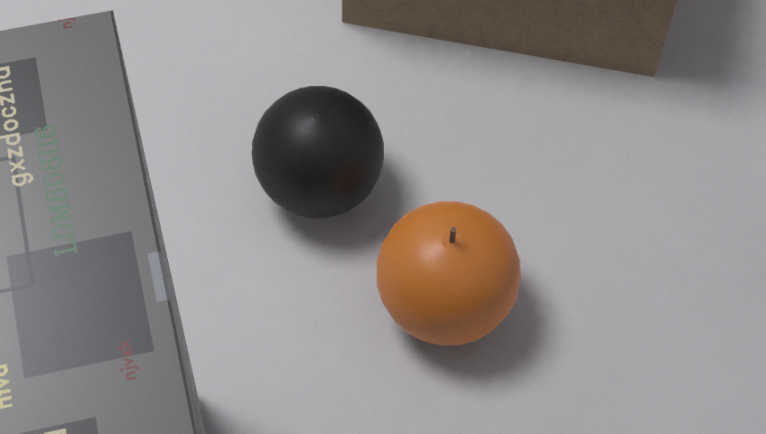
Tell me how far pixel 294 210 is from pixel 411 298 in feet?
0.247

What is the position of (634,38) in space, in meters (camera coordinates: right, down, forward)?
(0.119, -0.084, 0.748)

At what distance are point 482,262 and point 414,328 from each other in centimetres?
4.2

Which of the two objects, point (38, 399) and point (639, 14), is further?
point (639, 14)

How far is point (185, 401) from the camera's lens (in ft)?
1.269

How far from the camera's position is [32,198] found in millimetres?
414

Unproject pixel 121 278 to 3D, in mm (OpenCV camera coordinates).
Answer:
(-67, 16, 403)

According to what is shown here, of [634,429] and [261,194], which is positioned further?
[261,194]

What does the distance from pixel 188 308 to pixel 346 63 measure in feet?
0.492

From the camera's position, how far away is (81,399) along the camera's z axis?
38.7cm

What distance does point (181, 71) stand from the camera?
0.770 metres

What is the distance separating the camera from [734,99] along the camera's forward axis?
2.517 feet

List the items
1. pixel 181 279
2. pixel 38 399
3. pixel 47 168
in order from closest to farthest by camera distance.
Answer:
pixel 38 399 → pixel 47 168 → pixel 181 279

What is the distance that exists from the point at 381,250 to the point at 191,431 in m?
0.303

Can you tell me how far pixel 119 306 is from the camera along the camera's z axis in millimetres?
399

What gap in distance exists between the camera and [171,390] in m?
0.388

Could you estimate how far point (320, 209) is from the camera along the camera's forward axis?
69.9 centimetres
